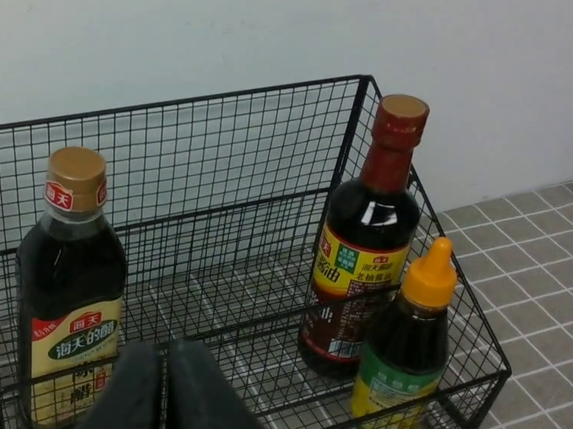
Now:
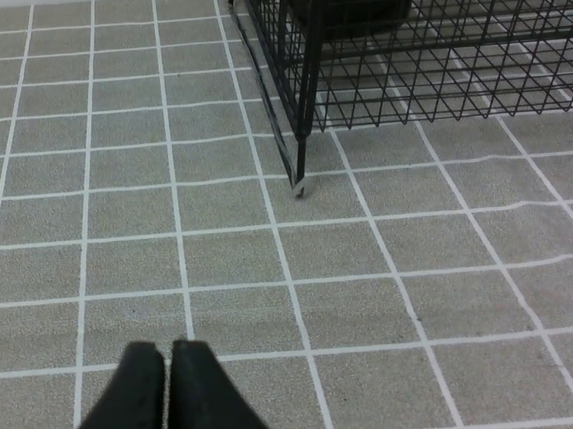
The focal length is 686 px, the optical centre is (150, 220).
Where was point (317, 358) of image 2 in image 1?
out of view
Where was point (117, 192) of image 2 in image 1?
out of view
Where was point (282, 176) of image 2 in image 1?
out of view
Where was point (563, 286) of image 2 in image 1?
out of view
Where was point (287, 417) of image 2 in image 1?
out of view
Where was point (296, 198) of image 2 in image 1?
out of view
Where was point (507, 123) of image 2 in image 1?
out of view
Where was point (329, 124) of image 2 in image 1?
out of view
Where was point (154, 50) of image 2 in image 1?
out of view
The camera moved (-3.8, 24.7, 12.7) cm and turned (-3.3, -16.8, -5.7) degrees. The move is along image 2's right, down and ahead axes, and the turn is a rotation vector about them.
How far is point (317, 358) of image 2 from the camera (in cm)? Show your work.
Same point in image 1: out of view, so can't triangulate
Depth by eye: about 28.1 cm
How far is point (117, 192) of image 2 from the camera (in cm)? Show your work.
Same point in image 1: out of view, so can't triangulate
Depth by eye: about 37.0 cm
